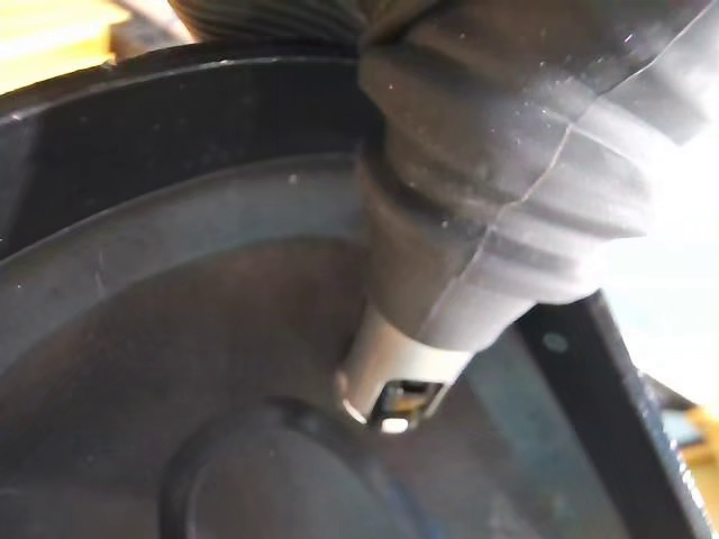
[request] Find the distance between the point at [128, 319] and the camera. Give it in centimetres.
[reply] 8.0 cm
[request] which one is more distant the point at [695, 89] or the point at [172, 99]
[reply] the point at [172, 99]
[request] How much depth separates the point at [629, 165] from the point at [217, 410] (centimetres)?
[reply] 3.1 cm
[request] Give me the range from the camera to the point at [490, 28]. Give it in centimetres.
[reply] 5.1 cm
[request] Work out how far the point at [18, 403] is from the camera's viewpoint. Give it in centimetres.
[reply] 7.0 cm
